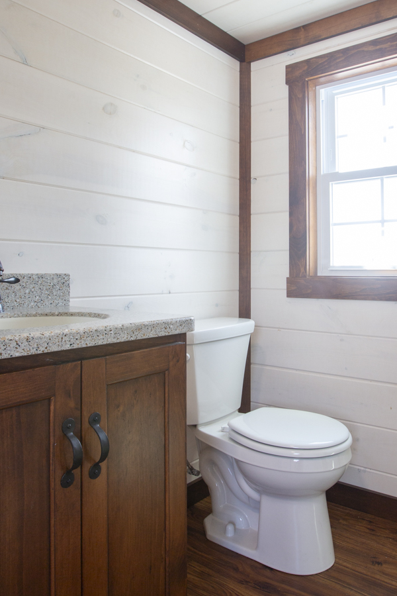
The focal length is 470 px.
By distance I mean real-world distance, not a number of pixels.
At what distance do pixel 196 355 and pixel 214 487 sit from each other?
0.54m

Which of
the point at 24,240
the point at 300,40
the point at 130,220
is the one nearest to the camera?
the point at 24,240

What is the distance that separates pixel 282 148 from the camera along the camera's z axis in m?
2.23

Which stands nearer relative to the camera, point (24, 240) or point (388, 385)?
point (24, 240)

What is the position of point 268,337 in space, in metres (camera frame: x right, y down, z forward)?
(0.35, 0.19, 2.28)

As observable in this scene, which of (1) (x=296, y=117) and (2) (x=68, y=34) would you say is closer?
(2) (x=68, y=34)

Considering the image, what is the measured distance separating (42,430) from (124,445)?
22cm

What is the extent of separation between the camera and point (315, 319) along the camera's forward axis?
2.12m

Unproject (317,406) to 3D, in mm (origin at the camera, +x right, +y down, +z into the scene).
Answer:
(550, 497, 2106)

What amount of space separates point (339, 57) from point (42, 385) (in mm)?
1903

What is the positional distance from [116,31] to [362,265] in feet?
4.51

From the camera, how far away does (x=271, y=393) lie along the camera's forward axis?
2269mm

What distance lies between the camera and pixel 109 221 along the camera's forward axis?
1.73 metres

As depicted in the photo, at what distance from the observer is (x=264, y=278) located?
7.55 feet

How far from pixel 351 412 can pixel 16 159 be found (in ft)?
5.33

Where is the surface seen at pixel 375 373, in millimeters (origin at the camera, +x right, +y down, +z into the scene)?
(755, 319, 1933)

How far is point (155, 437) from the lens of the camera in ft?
3.71

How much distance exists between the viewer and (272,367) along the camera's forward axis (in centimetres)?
227

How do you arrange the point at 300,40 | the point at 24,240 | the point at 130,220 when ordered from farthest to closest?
the point at 300,40 > the point at 130,220 > the point at 24,240

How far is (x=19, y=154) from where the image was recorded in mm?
1478

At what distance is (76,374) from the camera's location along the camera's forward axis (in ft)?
3.09

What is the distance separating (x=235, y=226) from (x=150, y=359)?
1.37 metres
